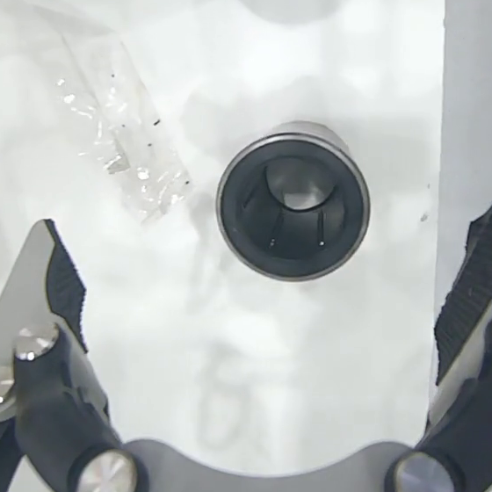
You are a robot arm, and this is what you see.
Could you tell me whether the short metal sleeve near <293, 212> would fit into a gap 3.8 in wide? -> Yes
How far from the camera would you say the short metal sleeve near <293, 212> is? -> Approximately 15.1 cm
